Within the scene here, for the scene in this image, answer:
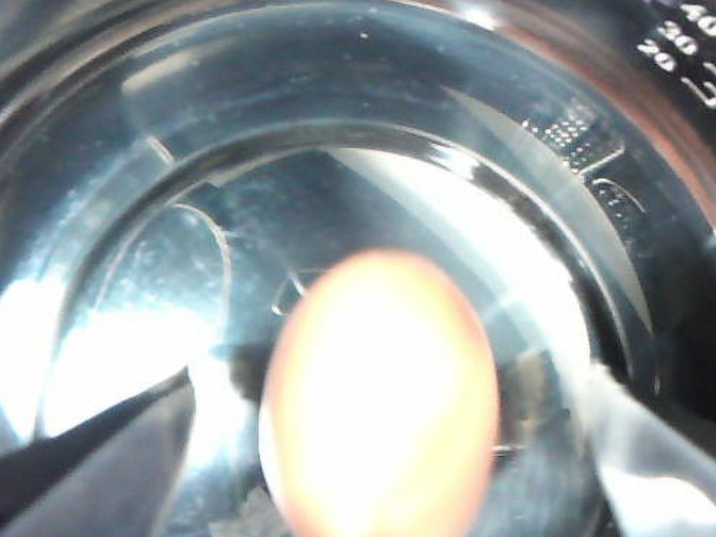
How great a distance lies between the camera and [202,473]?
4.86 inches

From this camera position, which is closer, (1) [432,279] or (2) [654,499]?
(2) [654,499]

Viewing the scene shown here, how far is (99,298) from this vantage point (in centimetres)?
14.1

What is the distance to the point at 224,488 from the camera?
0.127 metres

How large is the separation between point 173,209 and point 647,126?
0.097 meters

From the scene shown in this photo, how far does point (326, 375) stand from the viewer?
107 millimetres

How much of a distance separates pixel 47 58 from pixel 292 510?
8.2cm

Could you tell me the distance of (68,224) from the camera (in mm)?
134

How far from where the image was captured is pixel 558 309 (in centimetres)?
14.3

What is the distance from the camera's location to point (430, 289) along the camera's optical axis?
11.3 centimetres

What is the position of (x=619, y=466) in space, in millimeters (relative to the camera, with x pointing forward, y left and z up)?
(103, -42, -32)

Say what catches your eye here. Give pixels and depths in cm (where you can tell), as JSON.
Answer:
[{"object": "orange egg", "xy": [382, 407], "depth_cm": 10.6}, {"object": "shiny steel bowl", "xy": [673, 196]}]

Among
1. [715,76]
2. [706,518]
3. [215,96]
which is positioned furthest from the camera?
[215,96]

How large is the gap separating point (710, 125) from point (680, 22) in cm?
2.2

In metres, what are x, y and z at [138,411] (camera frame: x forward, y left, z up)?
(0.104, 0.034, -0.022)

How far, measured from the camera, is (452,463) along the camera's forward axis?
0.347ft

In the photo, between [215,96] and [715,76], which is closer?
[715,76]

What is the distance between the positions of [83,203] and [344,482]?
0.078m
